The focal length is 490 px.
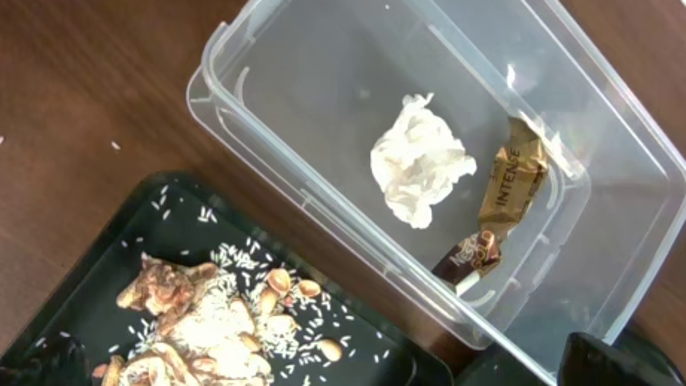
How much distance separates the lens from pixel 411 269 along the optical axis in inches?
11.23

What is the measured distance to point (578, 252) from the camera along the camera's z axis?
0.41 meters

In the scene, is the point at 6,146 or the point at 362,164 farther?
the point at 362,164

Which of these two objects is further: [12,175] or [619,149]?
[619,149]

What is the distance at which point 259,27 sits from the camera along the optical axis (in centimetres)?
34.0

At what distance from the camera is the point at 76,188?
30.6 cm

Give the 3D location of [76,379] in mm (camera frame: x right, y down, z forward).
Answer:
(-51, 36, 90)

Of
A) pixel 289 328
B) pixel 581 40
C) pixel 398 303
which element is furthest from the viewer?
pixel 398 303

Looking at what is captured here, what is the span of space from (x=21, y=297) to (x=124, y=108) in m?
0.14

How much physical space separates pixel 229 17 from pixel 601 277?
0.33 metres

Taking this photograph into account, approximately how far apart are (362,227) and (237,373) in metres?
0.15

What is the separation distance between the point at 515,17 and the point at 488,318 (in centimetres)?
24.1

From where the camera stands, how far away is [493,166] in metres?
0.41

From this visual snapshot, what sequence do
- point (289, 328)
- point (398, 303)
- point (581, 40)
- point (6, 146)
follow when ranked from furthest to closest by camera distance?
point (398, 303), point (289, 328), point (581, 40), point (6, 146)

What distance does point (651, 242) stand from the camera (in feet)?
1.15

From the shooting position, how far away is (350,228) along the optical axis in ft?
1.21

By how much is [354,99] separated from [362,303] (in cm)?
15.7

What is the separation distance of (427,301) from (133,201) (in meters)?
0.24

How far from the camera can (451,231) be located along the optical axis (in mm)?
401

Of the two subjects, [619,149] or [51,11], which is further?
[619,149]

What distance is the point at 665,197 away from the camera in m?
0.36

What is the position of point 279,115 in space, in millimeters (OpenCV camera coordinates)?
(-47, -56, 349)

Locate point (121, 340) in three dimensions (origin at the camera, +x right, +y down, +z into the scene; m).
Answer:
(-0.147, 0.097, 0.314)
